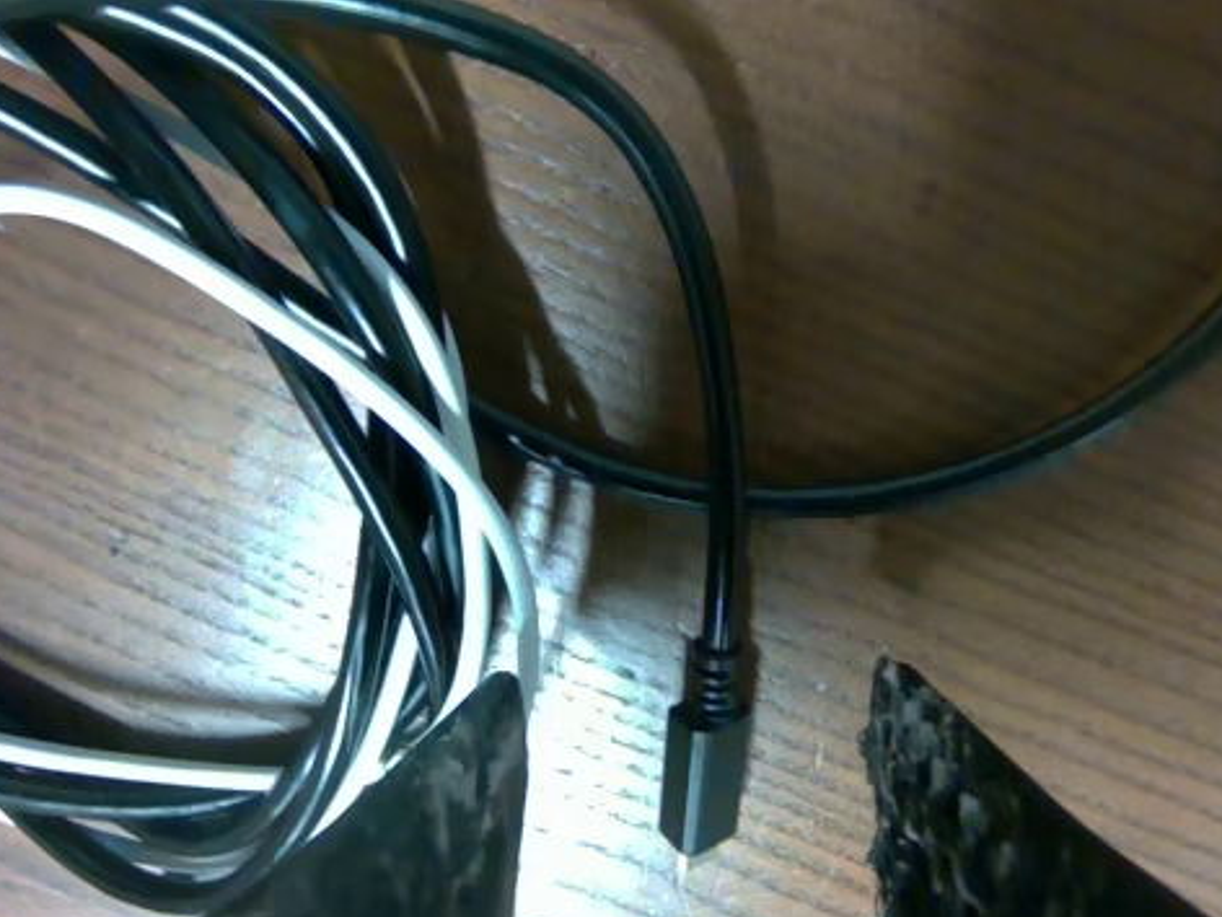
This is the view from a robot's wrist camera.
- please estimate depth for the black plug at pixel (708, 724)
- It's roughly 10.7 cm from the lens.
